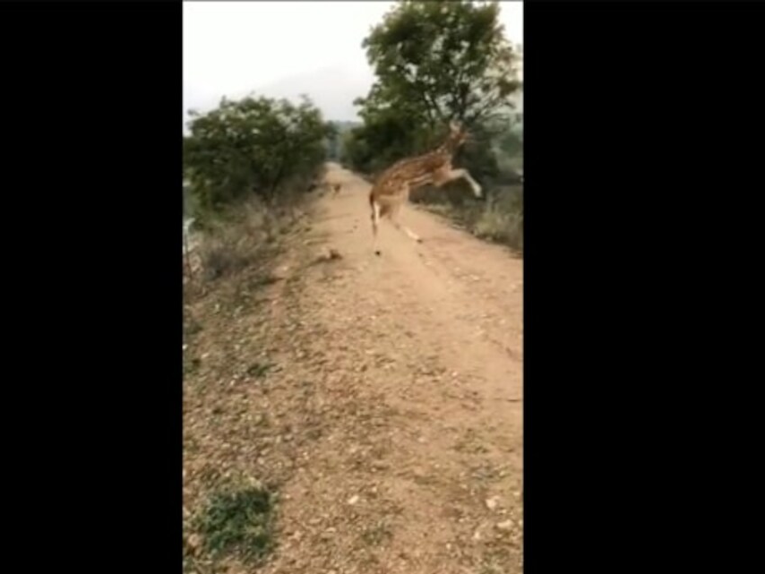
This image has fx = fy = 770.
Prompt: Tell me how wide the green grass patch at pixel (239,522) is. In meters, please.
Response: 0.33

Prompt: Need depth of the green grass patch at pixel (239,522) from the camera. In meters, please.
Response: 3.23

